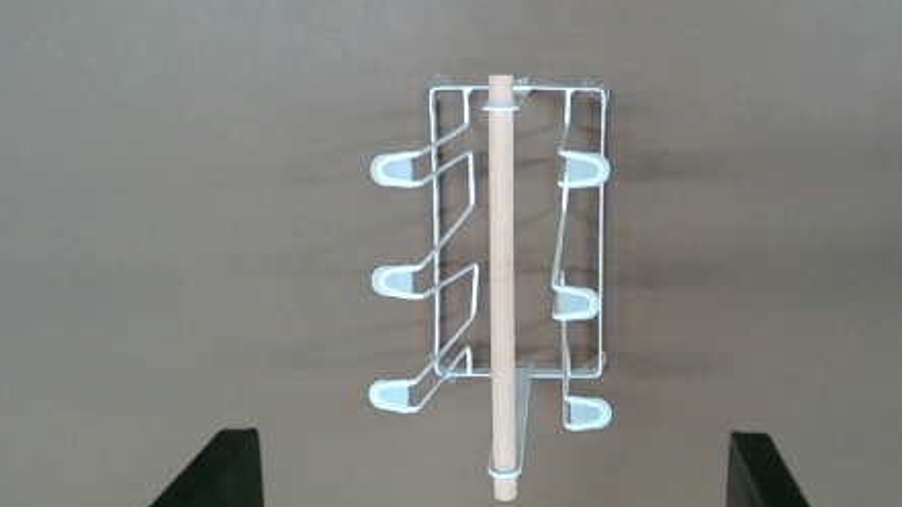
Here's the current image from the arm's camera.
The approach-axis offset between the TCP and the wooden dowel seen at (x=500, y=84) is 27.3cm.
